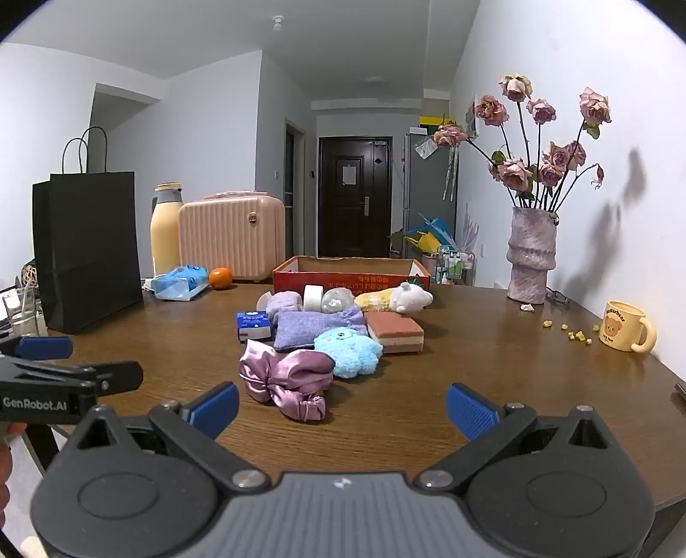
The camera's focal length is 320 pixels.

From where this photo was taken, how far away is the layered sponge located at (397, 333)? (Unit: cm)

44 centimeters

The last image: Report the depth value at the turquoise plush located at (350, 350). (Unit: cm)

40 centimeters

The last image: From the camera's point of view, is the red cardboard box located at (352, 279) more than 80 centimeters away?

no

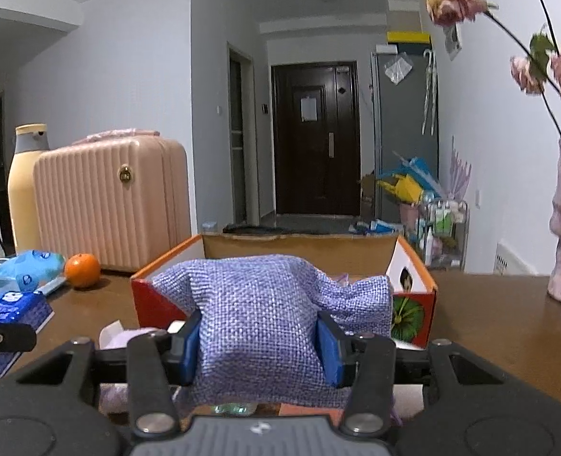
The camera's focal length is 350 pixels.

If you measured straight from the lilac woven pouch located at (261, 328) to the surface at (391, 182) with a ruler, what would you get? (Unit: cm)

284 centimeters

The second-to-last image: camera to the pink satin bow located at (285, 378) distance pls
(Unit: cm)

31 centimeters

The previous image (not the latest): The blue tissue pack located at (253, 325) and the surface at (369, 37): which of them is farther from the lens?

the surface at (369, 37)

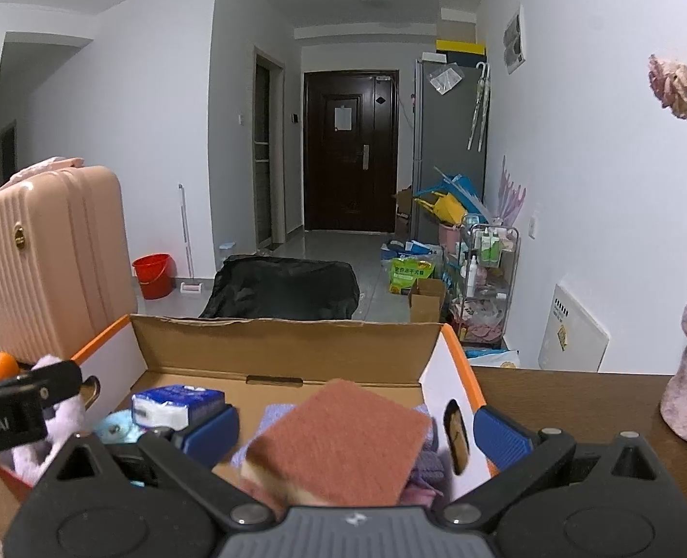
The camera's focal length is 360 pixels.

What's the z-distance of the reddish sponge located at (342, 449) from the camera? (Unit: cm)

16 centimeters

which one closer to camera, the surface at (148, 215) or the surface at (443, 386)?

the surface at (443, 386)

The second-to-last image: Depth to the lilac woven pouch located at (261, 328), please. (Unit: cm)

11 centimeters

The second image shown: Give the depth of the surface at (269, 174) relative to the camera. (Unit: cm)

487 centimeters

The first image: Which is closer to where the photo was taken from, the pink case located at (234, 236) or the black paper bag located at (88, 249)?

the black paper bag

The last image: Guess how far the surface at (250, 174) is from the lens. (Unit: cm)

321 centimeters

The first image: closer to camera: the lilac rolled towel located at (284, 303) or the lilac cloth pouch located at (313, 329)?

the lilac cloth pouch

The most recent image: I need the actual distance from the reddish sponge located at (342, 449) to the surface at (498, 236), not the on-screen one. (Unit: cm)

162 centimeters

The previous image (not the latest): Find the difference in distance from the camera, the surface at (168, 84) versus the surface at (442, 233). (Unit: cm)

91 centimeters

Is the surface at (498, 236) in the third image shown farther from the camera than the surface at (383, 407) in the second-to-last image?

yes

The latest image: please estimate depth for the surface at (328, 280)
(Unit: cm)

108 centimeters

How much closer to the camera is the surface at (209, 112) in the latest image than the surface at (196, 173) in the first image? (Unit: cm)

61 centimeters

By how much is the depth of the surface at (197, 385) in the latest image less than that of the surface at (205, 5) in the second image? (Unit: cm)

245 centimeters

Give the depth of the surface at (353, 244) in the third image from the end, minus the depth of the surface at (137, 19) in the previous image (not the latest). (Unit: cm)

254 centimeters

